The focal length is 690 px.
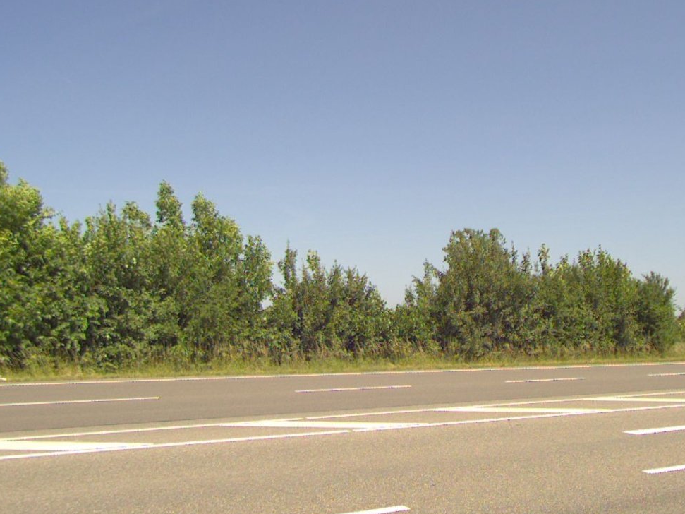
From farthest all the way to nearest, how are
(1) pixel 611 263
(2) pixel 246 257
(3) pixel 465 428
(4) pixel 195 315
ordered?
1. (1) pixel 611 263
2. (2) pixel 246 257
3. (4) pixel 195 315
4. (3) pixel 465 428

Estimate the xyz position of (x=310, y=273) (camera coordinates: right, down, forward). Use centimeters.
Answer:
(-110, 57, 2410)

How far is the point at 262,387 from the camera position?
46.0 feet

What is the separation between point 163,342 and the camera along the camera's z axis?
867 inches

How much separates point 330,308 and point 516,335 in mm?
8098

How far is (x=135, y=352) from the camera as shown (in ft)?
64.7

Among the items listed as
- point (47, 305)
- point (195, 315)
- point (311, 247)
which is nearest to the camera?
point (47, 305)

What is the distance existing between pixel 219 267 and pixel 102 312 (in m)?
4.36

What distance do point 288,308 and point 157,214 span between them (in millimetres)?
5421

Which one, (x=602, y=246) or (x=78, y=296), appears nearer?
(x=78, y=296)

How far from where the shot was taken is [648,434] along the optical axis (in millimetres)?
9005

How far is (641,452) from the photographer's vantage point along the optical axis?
25.1ft

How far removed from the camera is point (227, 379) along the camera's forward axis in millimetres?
15601

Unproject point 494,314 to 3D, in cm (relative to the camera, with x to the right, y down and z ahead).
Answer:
(602, 219, 2729)

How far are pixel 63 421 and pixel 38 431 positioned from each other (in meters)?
0.79

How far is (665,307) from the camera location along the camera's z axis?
32855mm

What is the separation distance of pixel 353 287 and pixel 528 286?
8098 mm

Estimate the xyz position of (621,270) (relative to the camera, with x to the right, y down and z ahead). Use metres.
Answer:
(13.15, 0.63, 32.62)

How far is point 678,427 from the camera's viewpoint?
973cm

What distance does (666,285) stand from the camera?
109 feet

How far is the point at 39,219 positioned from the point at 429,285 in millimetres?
14526

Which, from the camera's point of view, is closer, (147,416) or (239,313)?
(147,416)

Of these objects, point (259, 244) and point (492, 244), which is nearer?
point (259, 244)
